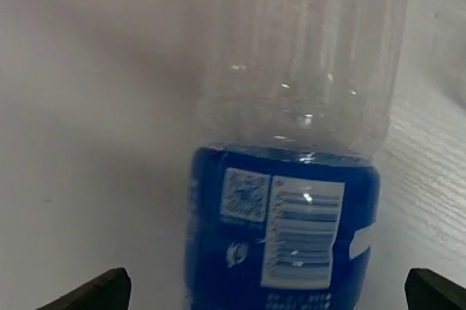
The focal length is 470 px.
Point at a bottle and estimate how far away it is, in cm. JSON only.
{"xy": [293, 110], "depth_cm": 19.5}
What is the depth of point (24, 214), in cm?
21.6
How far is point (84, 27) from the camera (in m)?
0.20
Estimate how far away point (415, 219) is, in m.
0.20
